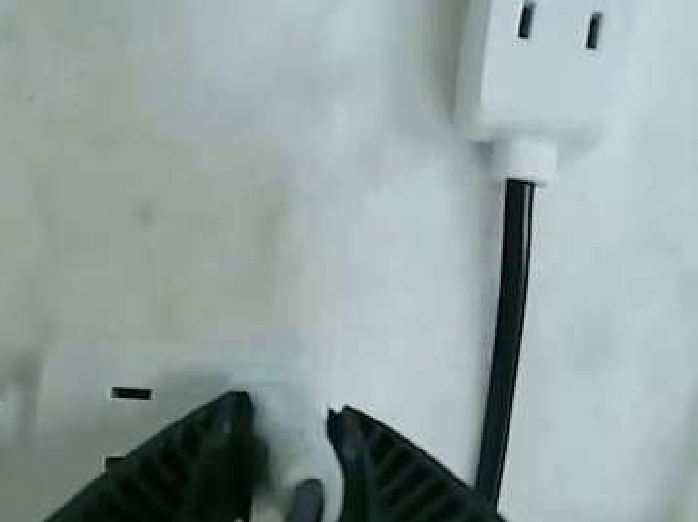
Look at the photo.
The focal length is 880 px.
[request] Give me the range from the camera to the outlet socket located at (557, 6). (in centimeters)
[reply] 15.5 centimeters.
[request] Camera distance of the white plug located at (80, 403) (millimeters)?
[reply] 149 millimeters.
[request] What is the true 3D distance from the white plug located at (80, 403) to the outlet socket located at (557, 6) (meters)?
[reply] 0.106 meters.
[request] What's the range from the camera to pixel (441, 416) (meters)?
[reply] 0.165 meters.
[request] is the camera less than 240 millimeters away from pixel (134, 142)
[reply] Yes.
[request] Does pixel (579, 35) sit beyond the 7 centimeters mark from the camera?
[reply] Yes.
